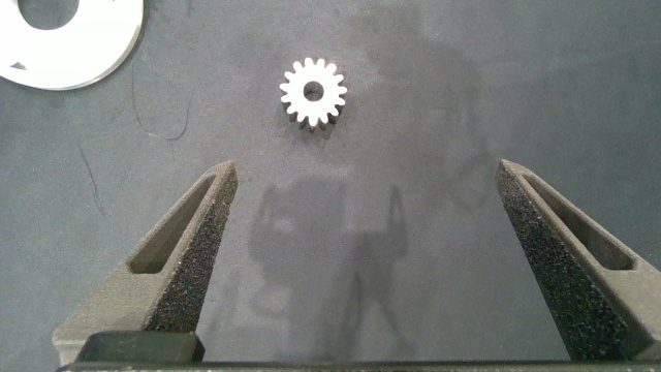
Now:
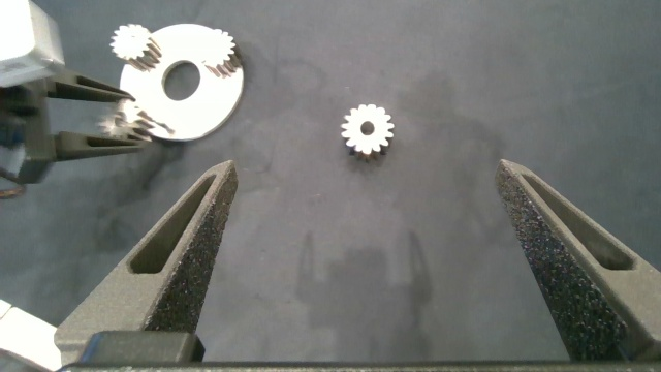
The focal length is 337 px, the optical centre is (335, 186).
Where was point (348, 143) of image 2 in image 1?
[288, 109]
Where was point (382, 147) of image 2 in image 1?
[331, 116]
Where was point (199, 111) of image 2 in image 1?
[79, 47]
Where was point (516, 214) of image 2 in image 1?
on the gripper
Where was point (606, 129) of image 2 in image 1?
[589, 106]
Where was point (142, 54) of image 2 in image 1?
out of view
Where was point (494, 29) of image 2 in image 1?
out of view
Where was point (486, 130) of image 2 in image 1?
[458, 99]
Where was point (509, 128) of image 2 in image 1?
[485, 98]
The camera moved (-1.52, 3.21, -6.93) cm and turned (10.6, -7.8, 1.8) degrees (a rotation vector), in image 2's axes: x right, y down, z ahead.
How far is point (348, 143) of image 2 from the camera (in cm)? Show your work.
Match in image 1: (288, 109)
Lens distortion: small
With the camera's turn undone = (288, 109) rotated by (-10.6, 7.8, -1.8) degrees = (334, 174)
Disparity in y = 174 − 143 = 31 px
Pixels from centre = 174 − 186 = -12 px
Depth = (focal length × move down − pixels from centre × move ahead) / disparity = (337 × 3.21 − (-12) × (-6.93)) / 31 = (1081.77 − 83.16) / 31 = 998.61 / 31 = 32.2 cm
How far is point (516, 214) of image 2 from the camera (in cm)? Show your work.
Match in image 1: it moves with the camera, so can't triangulate
Estimated depth ≈ 11.1 cm
